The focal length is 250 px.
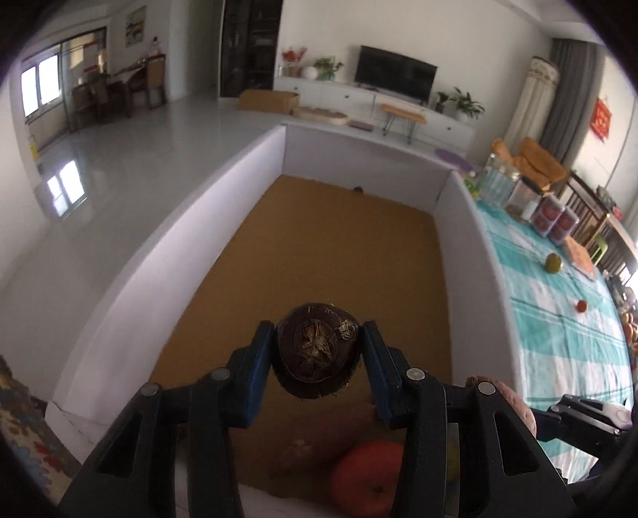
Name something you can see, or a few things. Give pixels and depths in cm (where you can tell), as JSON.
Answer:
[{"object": "green fruit", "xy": [553, 263]}, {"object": "box floor", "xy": [327, 247], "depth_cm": 30.9}, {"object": "white-walled box", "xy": [168, 247], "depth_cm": 17.1}, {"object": "small orange fruit", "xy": [581, 306]}, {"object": "dark brown round water chestnut", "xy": [317, 355]}, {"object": "checked teal tablecloth", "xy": [558, 331]}]

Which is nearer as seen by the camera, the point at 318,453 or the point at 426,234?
the point at 318,453

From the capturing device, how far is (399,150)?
0.34m

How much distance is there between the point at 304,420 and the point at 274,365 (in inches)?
4.24

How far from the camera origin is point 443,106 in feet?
6.71

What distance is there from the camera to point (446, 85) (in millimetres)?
1884

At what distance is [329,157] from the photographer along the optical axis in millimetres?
381

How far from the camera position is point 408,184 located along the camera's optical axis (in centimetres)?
37.8

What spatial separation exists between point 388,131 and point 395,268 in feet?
8.41

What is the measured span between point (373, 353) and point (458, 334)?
0.639 ft

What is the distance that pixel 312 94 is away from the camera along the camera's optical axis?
228.6 cm

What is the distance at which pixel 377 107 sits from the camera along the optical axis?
2.20 metres

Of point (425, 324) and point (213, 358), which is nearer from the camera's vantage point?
point (213, 358)

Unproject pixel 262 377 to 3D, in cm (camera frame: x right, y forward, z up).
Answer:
(-2.0, 8.6, -4.4)

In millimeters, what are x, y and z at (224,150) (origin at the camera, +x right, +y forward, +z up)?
(-732, 1724, 910)

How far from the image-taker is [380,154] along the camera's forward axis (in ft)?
1.17

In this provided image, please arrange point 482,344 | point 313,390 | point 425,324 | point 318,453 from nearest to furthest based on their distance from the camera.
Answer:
point 313,390, point 318,453, point 482,344, point 425,324

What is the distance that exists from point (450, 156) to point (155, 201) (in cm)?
271.0
